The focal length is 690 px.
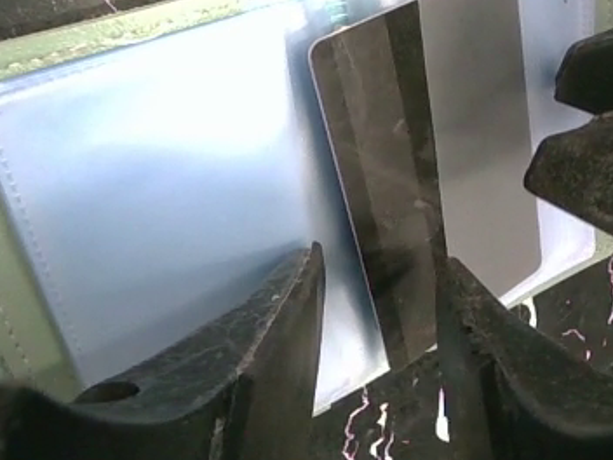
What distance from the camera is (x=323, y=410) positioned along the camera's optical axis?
0.176 meters

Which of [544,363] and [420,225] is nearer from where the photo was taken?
[544,363]

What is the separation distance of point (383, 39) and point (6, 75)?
0.070m

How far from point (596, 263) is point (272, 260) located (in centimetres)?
12.1

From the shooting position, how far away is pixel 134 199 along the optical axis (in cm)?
12.9

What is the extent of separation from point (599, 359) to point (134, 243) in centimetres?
17.9

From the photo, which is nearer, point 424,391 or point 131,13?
point 131,13

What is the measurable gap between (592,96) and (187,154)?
0.094 meters

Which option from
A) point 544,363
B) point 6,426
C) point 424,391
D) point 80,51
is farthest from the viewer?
point 424,391

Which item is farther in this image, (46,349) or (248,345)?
(46,349)

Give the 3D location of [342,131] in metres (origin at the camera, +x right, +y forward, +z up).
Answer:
(0.008, 0.142, 0.021)

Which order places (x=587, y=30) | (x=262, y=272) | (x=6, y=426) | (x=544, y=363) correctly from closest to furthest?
(x=6, y=426) < (x=544, y=363) < (x=262, y=272) < (x=587, y=30)

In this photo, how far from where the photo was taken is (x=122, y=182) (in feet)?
0.417

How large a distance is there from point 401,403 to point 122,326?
0.288ft

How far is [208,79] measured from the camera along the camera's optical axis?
0.127 metres

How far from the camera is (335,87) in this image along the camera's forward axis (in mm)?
137

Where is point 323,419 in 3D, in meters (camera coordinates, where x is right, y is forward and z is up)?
(0.005, 0.180, -0.048)

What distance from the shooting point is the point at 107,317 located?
0.446 feet

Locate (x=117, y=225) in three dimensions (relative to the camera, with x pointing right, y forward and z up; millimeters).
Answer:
(-34, 130, 1)

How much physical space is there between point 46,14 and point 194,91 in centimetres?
2.7

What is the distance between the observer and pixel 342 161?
0.144 meters

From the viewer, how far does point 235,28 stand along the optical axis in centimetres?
12.6

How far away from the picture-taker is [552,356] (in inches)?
3.51
